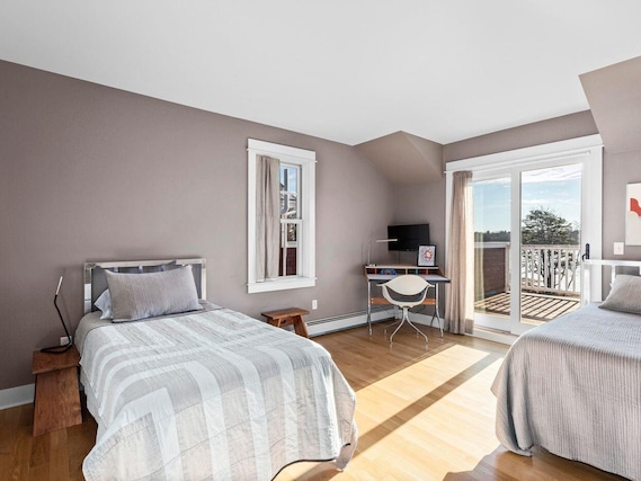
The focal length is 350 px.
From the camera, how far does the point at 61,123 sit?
9.33ft

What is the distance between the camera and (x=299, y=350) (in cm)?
190

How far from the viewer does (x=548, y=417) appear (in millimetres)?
1993

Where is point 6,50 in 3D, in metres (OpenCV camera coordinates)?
(-2.22, -1.34, 2.49)

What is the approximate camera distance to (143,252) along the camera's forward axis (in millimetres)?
3219

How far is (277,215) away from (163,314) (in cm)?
189

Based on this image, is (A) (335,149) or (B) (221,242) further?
(A) (335,149)

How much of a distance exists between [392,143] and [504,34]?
2.33 meters

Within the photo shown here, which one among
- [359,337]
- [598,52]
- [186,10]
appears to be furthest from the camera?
[359,337]

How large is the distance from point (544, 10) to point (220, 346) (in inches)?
106

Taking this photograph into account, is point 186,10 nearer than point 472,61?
Yes

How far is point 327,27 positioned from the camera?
86.8 inches

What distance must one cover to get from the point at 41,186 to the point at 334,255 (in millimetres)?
3168

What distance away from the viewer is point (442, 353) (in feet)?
12.6

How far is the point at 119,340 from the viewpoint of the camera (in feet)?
6.93

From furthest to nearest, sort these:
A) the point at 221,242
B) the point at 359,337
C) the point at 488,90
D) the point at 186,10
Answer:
the point at 359,337
the point at 221,242
the point at 488,90
the point at 186,10

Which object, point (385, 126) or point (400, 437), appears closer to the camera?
point (400, 437)

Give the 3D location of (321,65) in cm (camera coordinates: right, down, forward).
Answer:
(1, -135, 270)

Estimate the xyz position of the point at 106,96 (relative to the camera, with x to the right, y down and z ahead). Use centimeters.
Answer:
(-185, -125, 304)

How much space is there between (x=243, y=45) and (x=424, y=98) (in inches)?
69.3

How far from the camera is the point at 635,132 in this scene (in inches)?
125

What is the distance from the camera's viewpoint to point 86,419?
2.52 m

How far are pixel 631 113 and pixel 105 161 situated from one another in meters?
4.59
